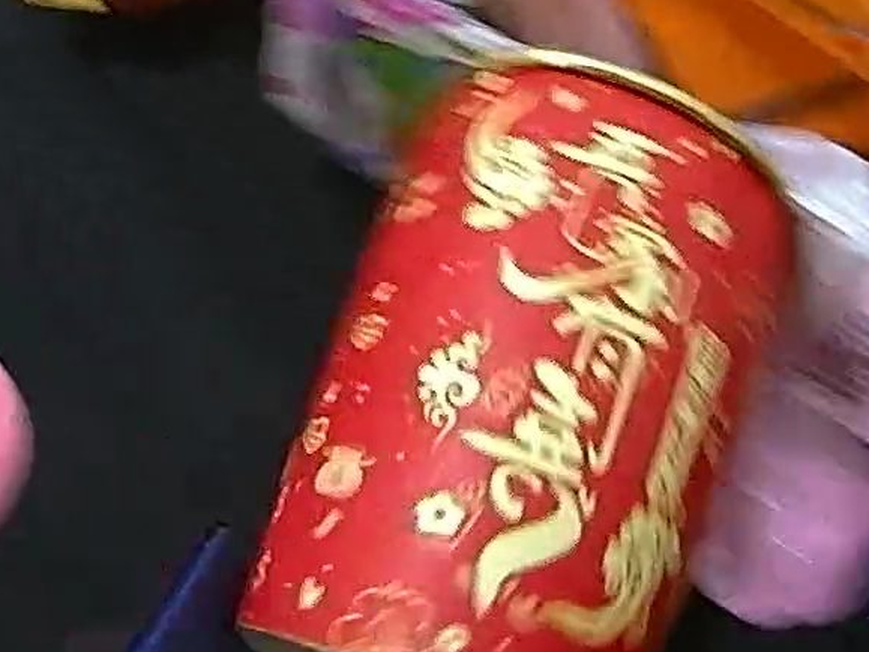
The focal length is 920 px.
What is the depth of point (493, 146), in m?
0.114
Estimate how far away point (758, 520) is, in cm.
16.8
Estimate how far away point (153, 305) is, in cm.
15.4
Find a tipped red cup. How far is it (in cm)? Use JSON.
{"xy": [533, 409], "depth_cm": 10.0}
